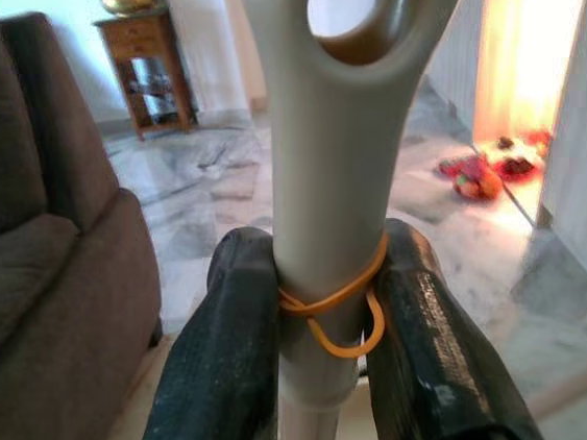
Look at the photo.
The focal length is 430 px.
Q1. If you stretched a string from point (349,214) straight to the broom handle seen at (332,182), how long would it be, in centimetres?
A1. 0.7cm

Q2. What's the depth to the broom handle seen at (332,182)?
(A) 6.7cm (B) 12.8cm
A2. A

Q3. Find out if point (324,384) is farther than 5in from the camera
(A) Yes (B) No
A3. B

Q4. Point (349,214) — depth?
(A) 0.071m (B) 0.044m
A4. A

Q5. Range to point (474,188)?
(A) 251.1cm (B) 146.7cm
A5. B

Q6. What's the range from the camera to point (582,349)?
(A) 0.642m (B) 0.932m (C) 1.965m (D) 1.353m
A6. B

